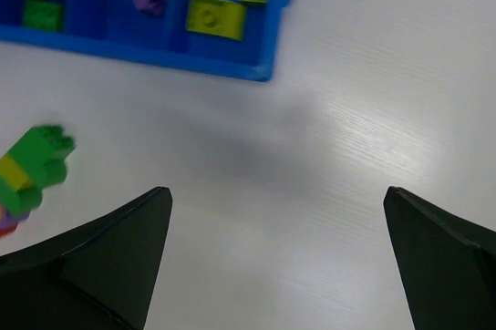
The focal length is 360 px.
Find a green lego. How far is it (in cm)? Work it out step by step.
Position in the image: (43, 148)
Edges: (25, 133), (66, 174)
Size in pixels = √((66 - 25)² + (174 - 133)²) = 58 px
Physical size ≈ 5.3 cm
Depth = focal length × physical size / size in pixels = 360 × 5.3 / 58 = 32.9 cm
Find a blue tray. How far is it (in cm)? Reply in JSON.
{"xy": [104, 25], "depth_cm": 33.6}
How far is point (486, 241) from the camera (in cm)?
8.8
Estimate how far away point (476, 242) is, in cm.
8.6
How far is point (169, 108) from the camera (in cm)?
35.4
